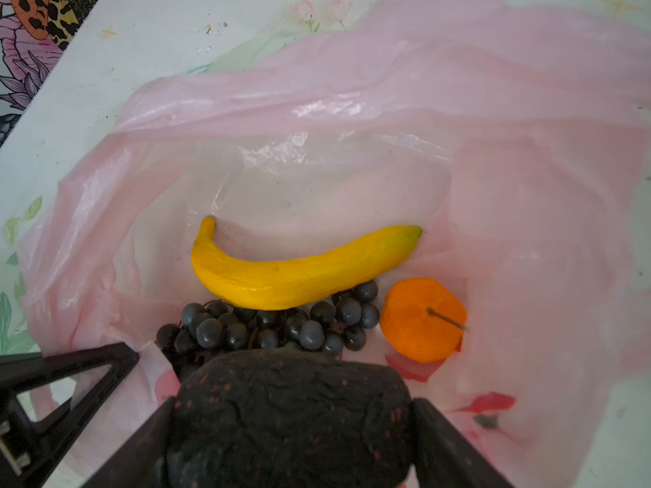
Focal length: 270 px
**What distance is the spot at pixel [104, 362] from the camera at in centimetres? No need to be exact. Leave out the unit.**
15

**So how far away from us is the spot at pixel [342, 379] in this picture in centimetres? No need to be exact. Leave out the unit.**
8

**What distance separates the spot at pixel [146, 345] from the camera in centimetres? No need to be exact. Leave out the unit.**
17

